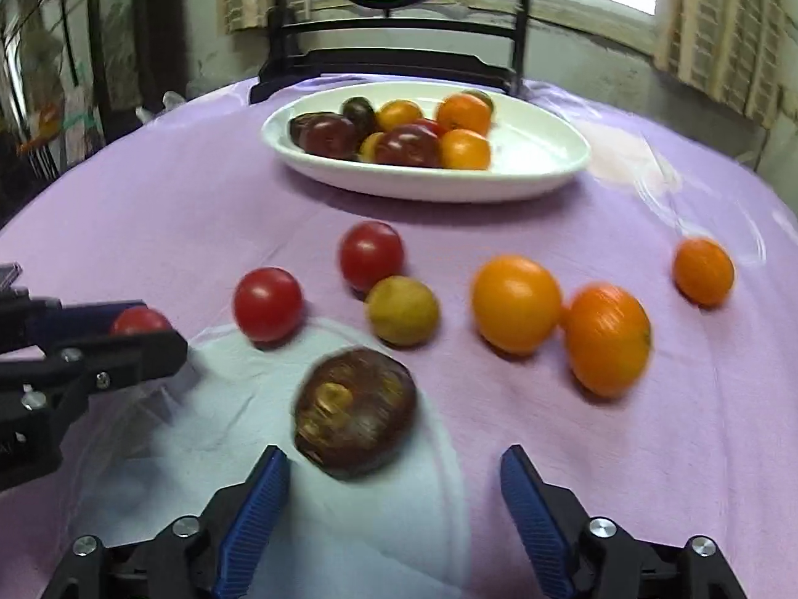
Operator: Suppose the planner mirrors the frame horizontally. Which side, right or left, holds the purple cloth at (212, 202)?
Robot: Right.
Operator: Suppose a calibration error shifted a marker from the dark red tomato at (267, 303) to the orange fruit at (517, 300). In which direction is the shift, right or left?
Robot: Right.
